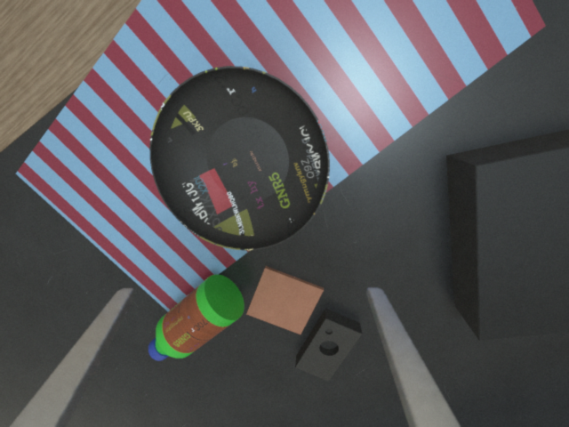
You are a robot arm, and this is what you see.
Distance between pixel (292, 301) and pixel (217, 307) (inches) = 3.8
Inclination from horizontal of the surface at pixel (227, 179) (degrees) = 0
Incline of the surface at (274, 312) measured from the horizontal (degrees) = 0
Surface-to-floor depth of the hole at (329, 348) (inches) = 0.4
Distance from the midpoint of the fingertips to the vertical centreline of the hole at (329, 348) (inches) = 8.9
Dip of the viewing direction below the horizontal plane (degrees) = 69
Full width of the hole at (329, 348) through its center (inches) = 1.0
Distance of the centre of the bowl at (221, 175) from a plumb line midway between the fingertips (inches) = 2.0
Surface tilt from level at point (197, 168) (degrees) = 30
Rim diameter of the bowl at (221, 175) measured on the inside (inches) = 6.6
